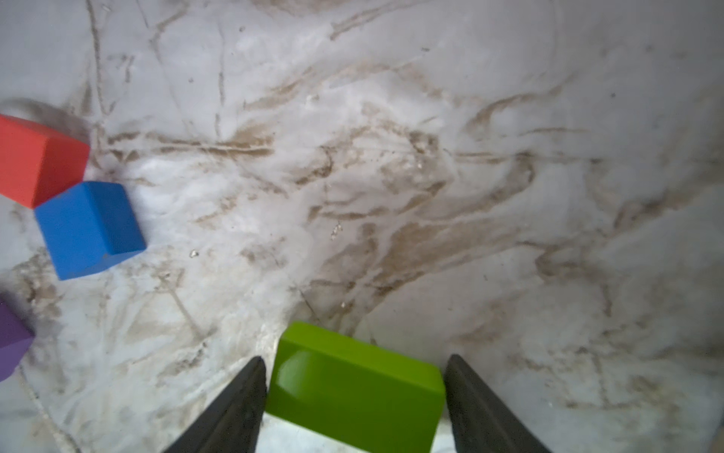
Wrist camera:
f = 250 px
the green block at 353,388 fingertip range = 9 millimeters
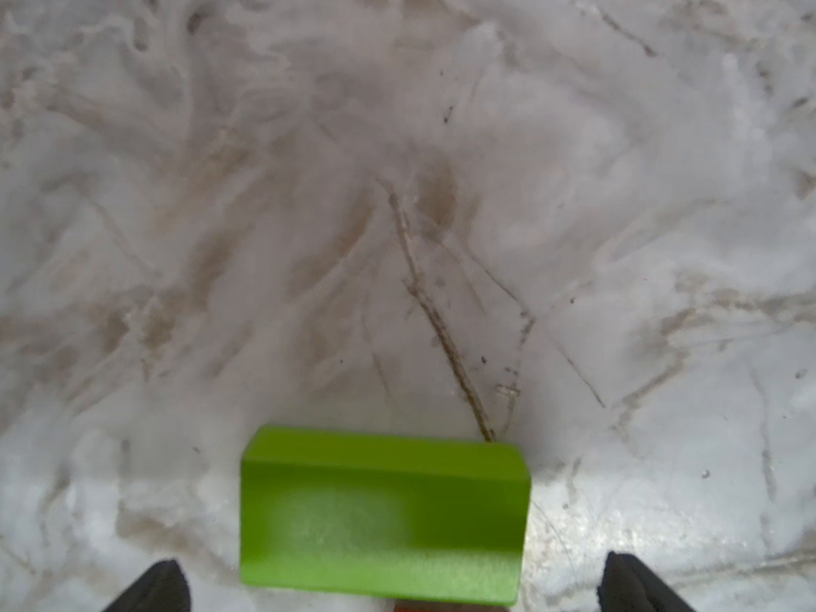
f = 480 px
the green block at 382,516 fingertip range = 14 millimeters
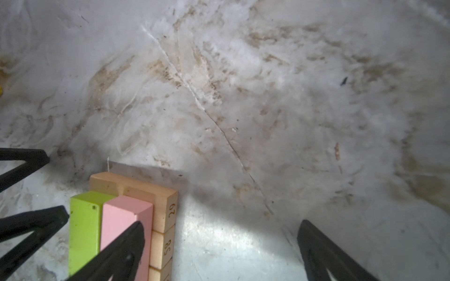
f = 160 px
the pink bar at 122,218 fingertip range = 63 millimeters
